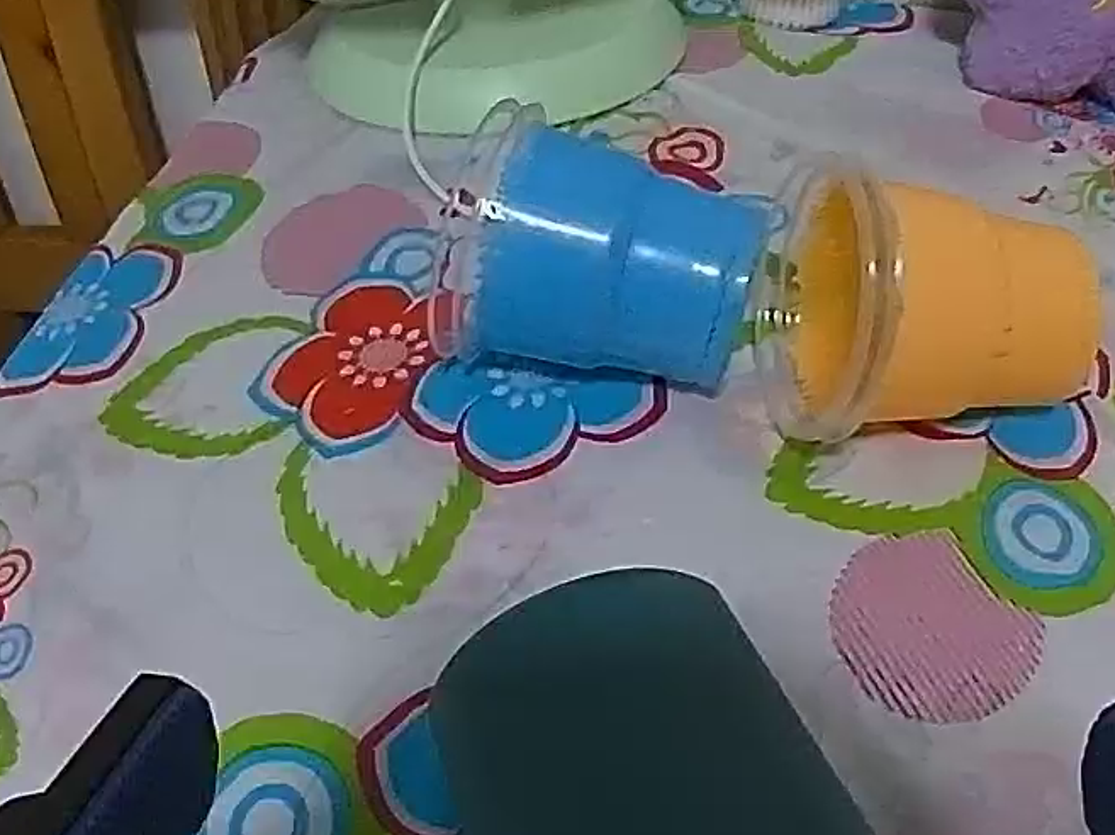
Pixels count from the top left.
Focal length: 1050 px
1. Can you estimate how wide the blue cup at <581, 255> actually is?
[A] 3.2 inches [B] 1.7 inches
[A] 3.2 inches
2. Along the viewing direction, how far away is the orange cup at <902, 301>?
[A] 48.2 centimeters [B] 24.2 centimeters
[B] 24.2 centimeters
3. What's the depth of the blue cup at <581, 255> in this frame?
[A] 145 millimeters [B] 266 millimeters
[B] 266 millimeters
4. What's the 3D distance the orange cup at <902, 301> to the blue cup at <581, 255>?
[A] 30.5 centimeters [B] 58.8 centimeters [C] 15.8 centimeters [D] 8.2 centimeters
[D] 8.2 centimeters
